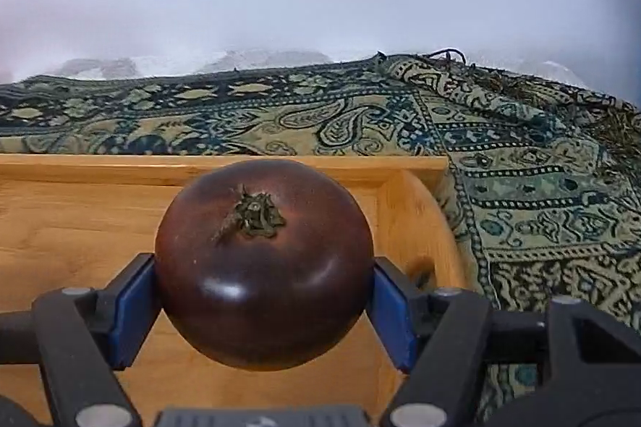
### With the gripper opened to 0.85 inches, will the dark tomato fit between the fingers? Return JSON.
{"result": false}

